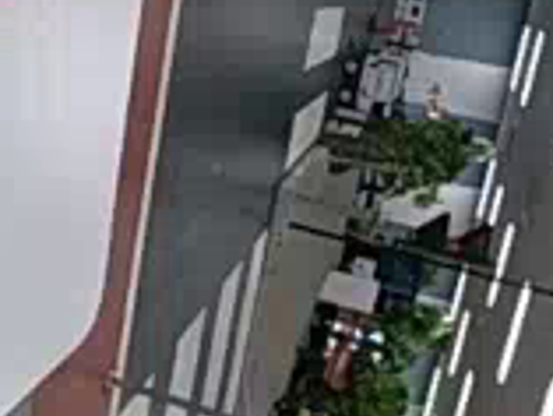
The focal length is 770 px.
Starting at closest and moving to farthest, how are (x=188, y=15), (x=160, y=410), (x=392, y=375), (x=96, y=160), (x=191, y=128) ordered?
(x=96, y=160), (x=188, y=15), (x=191, y=128), (x=160, y=410), (x=392, y=375)

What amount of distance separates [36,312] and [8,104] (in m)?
0.19

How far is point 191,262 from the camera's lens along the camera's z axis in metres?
4.49

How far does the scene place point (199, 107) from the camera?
386.9 centimetres

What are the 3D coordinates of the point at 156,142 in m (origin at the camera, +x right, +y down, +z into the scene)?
(-0.531, -0.289, 3.326)

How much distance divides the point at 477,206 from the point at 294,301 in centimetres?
586.1

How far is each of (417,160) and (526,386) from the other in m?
2.83

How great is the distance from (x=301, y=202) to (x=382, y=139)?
1839 mm

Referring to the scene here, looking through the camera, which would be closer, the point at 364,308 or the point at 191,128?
the point at 191,128

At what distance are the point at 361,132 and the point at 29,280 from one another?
9.16m

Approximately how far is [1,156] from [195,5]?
120.22 inches

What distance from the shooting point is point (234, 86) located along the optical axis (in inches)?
176.73

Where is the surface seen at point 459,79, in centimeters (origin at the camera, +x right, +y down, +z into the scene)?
(348.7, -249.6, 1491.6)

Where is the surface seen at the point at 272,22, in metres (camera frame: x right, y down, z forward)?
(-0.030, -1.249, 5.095)

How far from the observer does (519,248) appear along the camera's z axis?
1021.8 cm

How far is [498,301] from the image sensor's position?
34.969ft

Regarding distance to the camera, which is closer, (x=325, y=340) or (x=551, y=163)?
(x=551, y=163)

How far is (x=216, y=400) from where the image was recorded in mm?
6269

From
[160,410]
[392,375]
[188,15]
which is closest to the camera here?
[188,15]

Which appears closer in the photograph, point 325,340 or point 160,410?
point 160,410

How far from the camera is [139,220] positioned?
3.36 m

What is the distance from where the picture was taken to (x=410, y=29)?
1470.5 cm

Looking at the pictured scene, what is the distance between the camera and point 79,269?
66.9cm
